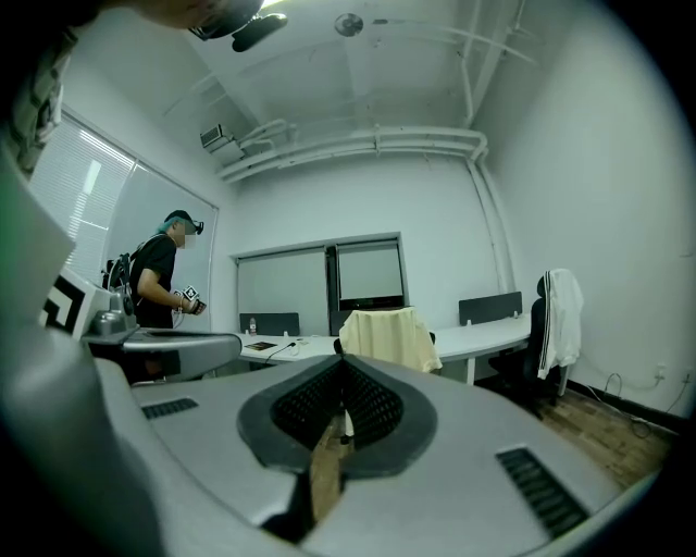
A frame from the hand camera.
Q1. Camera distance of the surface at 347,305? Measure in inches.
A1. Maybe 70.9 in.

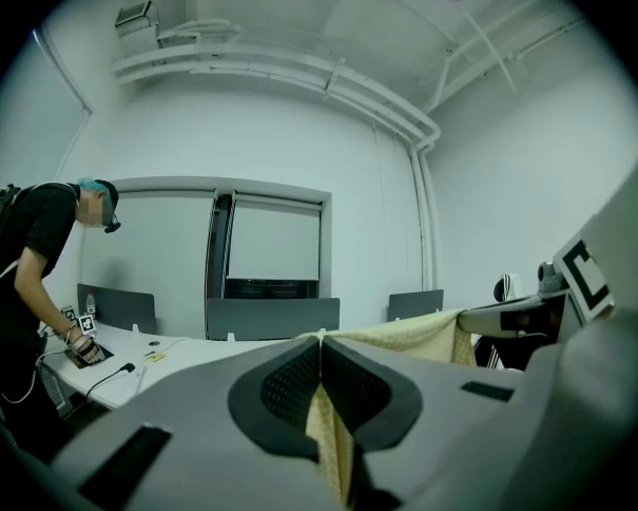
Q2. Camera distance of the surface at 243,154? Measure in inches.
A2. Maybe 37.8 in.

